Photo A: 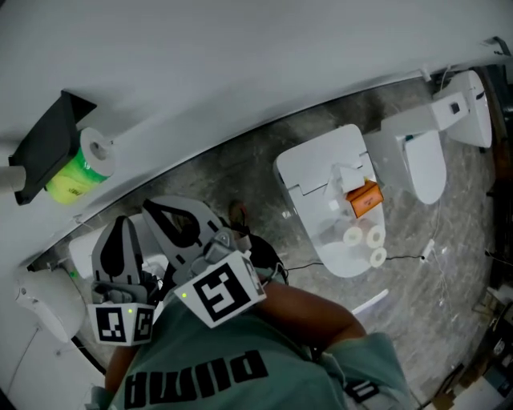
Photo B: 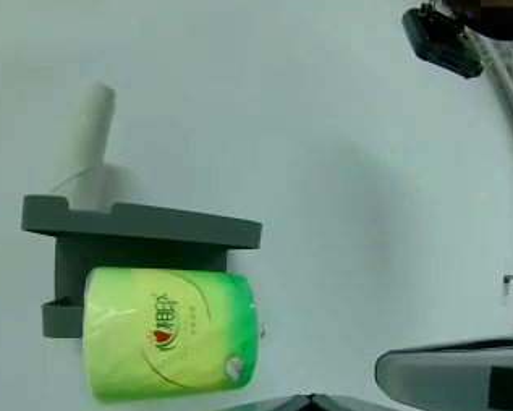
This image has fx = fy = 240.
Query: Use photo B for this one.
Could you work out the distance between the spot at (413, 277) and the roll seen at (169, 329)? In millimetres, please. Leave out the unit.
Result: 473
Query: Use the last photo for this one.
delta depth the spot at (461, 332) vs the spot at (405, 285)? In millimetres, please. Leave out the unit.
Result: 138
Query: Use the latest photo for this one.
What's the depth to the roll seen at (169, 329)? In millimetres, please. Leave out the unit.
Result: 121
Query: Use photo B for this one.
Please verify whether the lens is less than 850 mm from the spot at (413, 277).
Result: Yes
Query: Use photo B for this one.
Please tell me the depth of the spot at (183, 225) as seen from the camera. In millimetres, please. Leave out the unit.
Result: 164
